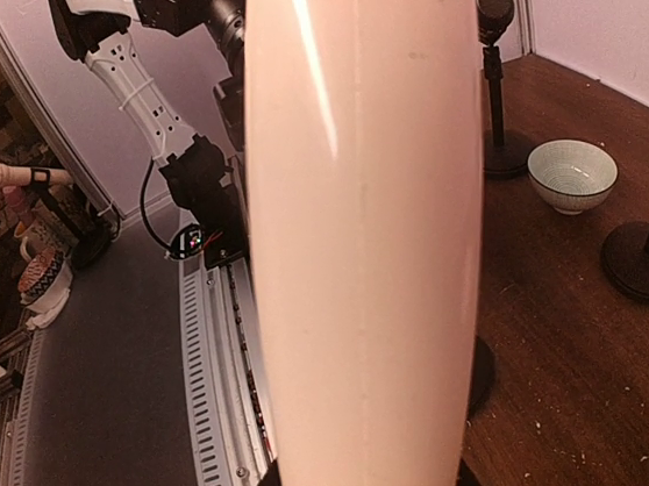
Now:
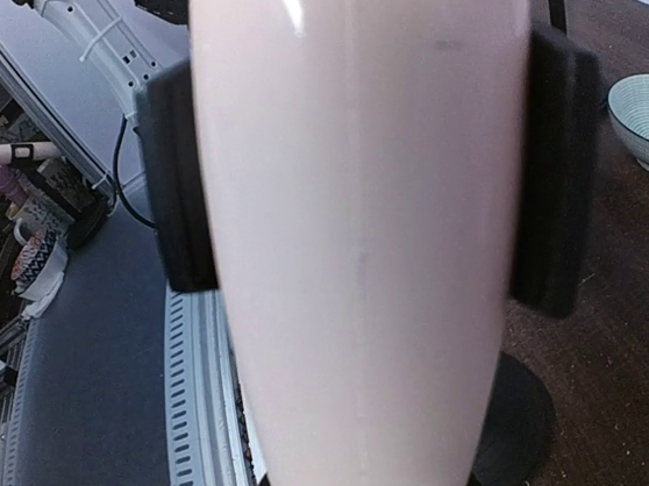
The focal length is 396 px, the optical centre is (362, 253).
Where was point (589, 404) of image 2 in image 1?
[509, 368]
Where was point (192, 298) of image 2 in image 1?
[205, 307]
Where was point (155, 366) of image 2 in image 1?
[172, 364]
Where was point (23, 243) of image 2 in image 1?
[29, 260]
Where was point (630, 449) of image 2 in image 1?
[541, 398]
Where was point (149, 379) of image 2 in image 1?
[169, 372]
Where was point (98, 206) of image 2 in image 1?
[103, 231]
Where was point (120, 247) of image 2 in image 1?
[129, 268]
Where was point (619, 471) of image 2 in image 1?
[534, 412]
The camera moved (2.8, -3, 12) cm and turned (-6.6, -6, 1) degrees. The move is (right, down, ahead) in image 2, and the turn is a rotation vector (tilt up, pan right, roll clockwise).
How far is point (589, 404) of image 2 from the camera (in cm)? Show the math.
In image 1: (509, 368)
Lens distortion: too large to triangulate
Depth ≈ 20.8 cm
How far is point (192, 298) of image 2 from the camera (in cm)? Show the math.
In image 1: (205, 307)
Lens distortion: too large to triangulate
Depth ≈ 39.4 cm
